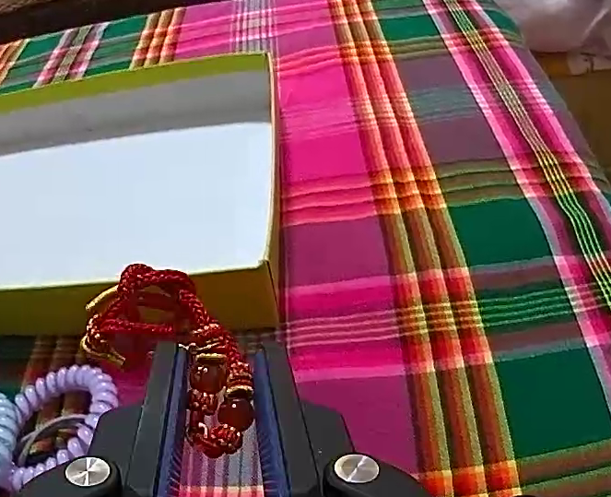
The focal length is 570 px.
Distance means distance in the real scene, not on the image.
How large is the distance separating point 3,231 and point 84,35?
22.5 centimetres

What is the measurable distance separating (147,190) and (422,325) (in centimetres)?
14.3

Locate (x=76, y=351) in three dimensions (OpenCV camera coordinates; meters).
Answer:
(-0.086, 0.040, 0.202)

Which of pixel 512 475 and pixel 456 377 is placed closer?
pixel 512 475

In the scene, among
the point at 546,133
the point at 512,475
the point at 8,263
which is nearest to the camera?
the point at 512,475

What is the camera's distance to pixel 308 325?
203 mm

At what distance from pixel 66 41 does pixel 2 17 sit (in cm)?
21.2

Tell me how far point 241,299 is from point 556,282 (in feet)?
0.389

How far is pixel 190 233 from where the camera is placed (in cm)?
23.9

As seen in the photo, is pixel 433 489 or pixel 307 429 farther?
pixel 433 489

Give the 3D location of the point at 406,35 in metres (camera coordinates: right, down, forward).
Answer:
(0.067, -0.133, 0.339)

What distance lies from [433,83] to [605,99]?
38.8 cm

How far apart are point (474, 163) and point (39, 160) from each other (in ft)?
0.753

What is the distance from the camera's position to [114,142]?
0.292 meters

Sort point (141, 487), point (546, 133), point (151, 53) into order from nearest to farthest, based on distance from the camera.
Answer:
point (141, 487) < point (546, 133) < point (151, 53)

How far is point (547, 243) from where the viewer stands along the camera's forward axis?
0.704ft

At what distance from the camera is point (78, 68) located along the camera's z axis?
36.8 cm

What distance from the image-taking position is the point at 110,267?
0.749 feet

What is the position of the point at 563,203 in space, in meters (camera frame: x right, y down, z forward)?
(0.113, -0.018, 0.229)

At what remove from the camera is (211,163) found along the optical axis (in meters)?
0.271

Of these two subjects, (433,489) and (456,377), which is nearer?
(433,489)

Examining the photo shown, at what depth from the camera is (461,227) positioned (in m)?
0.226

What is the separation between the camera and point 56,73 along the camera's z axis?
1.209ft
